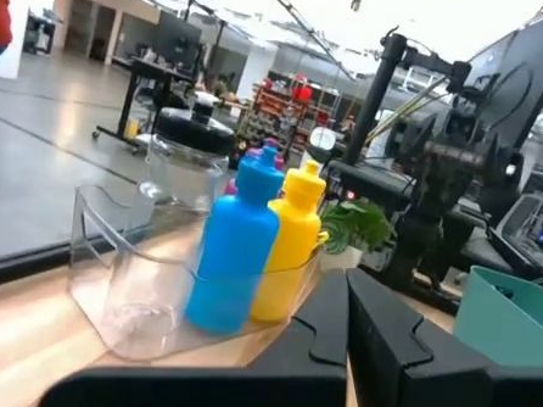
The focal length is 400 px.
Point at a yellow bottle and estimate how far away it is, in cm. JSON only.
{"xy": [295, 208], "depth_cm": 44.6}
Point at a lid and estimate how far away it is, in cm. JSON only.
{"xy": [205, 135], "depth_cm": 32.1}
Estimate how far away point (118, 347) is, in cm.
33.8
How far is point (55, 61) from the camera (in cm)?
580.0
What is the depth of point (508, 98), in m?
1.011
